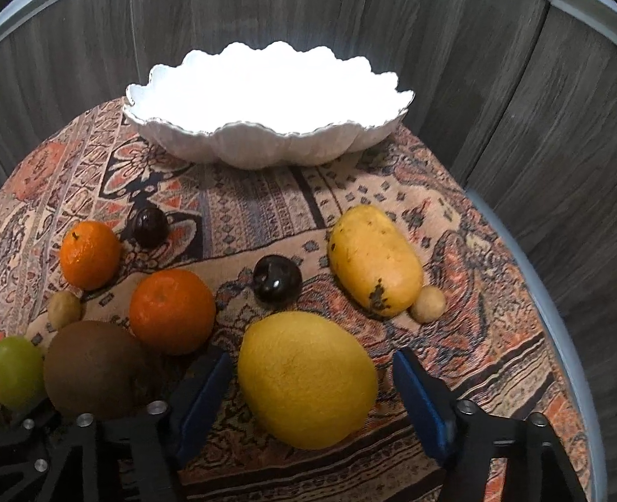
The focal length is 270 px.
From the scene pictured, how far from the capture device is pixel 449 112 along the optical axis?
322 mm

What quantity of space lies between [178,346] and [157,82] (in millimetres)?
288

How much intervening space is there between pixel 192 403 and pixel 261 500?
2.95 inches

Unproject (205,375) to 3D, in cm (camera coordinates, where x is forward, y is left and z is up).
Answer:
(8.0, 3.5, -4.1)

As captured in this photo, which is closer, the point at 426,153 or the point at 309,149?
the point at 309,149

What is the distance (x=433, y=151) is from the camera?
37.8cm

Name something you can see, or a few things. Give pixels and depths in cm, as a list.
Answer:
- lemon (307,379): 8.5 cm
- cloth-covered desk (485,349): 12.6 cm

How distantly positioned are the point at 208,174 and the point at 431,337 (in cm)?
21.3

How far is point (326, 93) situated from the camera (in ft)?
1.00

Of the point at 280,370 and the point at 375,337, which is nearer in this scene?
the point at 280,370

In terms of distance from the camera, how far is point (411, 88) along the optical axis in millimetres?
373

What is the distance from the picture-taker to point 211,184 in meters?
0.21

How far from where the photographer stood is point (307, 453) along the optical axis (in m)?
0.10

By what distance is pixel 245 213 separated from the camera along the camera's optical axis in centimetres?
19.6

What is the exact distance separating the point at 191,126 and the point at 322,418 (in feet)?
0.94

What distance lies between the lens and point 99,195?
0.20 metres

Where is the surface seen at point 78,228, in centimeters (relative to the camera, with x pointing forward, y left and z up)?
(12.9, 14.7, 1.9)

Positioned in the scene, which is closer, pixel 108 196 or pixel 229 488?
pixel 229 488
